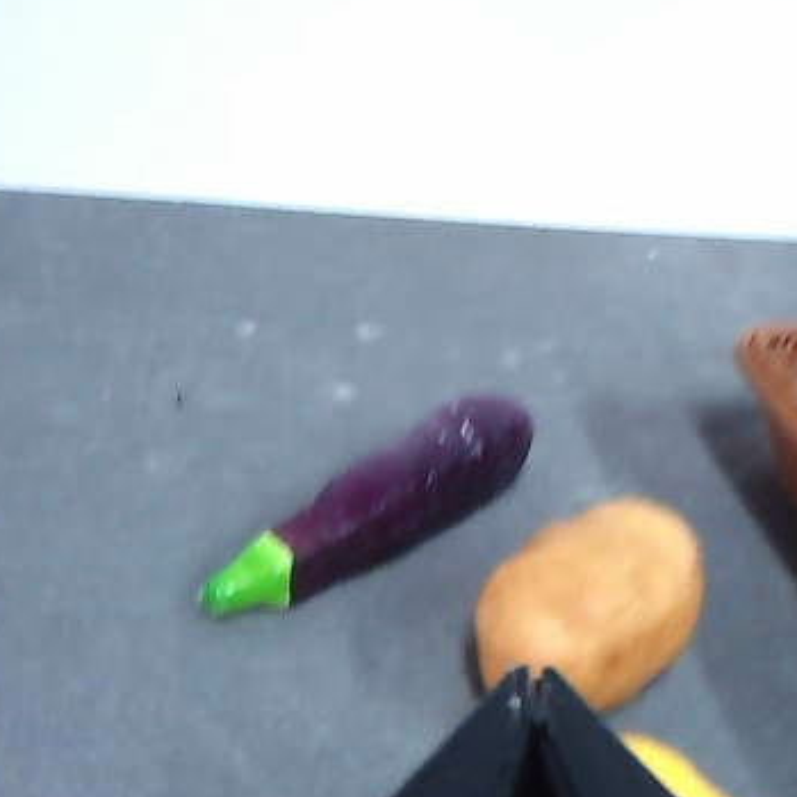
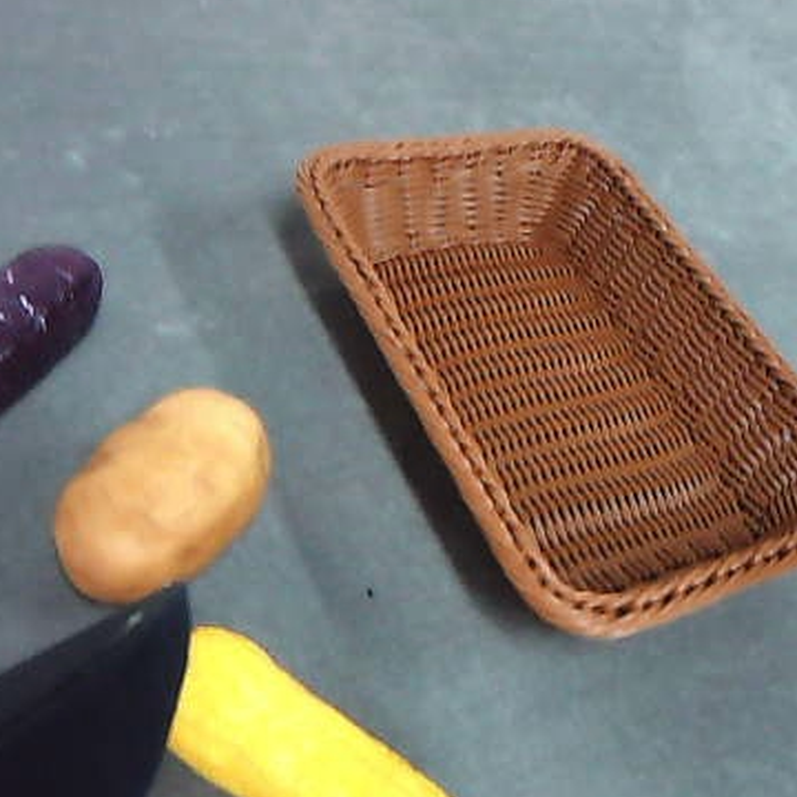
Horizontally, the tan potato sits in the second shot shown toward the left.
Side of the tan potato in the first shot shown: right.
